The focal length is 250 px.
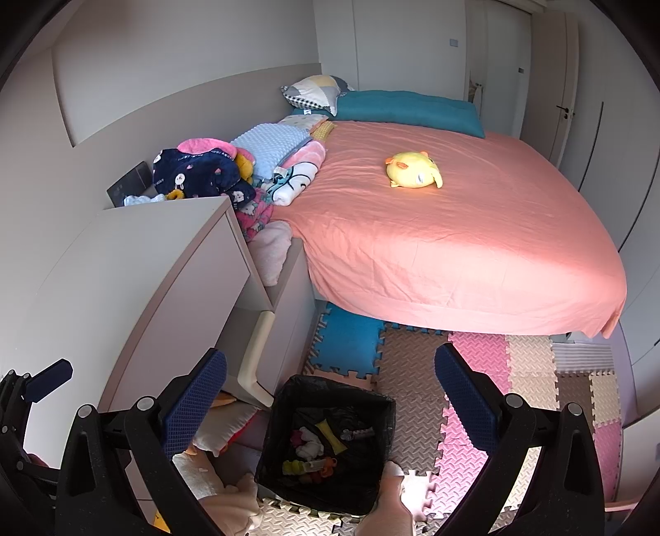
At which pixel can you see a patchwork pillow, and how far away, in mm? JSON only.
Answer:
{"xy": [315, 93], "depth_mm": 1403}

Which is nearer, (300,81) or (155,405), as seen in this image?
(155,405)

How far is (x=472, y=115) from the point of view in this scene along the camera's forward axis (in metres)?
1.354

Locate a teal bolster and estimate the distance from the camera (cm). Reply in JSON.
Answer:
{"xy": [408, 107], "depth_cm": 140.3}

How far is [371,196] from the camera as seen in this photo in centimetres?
84.5

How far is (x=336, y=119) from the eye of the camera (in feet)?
5.029

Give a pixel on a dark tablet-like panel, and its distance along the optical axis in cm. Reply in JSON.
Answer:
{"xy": [128, 183], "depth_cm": 55.4}

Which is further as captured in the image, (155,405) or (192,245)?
(192,245)

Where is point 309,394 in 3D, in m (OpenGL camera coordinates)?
(-0.064, -0.366, -0.736)

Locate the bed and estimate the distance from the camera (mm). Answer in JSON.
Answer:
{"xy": [453, 247], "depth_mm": 691}

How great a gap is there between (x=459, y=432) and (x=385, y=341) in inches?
18.89

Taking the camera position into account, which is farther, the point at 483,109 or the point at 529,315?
the point at 483,109

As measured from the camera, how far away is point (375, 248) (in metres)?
0.753

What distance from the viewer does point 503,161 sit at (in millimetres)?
1067

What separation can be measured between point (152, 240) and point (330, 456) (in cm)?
79.0

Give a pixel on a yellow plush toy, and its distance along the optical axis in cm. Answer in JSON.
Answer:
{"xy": [413, 170], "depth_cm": 81.5}

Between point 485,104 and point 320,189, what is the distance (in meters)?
3.658

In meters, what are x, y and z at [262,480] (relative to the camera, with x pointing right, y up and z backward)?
(-0.182, -0.551, -0.508)

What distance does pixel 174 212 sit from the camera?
377 millimetres

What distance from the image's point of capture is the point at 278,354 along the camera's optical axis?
67.9cm

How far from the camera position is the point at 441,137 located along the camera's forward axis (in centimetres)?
129.0

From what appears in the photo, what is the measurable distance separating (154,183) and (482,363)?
1.351 meters
